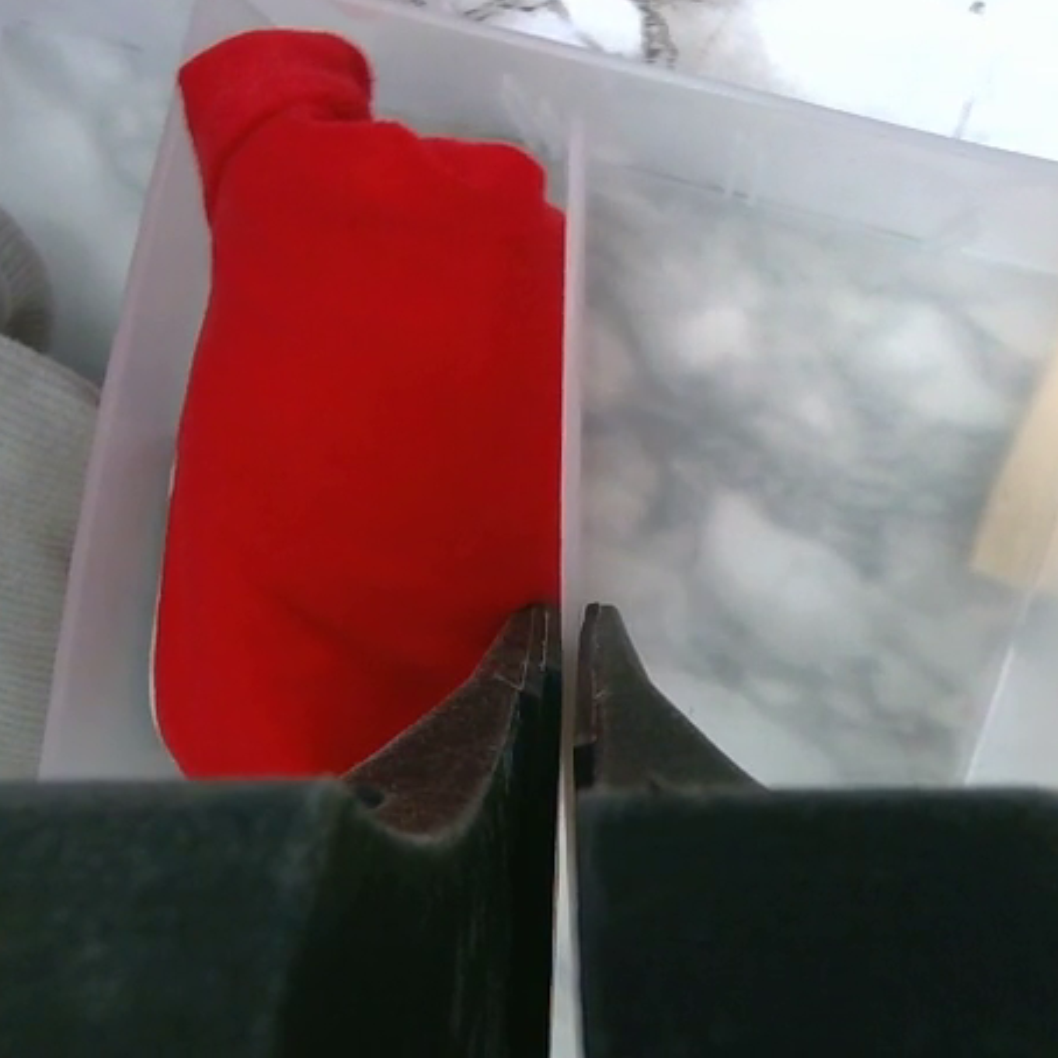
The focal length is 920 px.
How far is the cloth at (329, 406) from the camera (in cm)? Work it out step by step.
Real size ≈ 5.8 cm
Opposite edges: (187, 400), (557, 417)
Size in the image = √((557 − 187)² + (417 − 400)²) = 370 px
Depth = focal length × real size ÷ size in the image = 920 × 5.8 ÷ 370 = 14.4 cm
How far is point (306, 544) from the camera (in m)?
0.141
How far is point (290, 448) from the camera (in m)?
0.139
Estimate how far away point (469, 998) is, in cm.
6.0
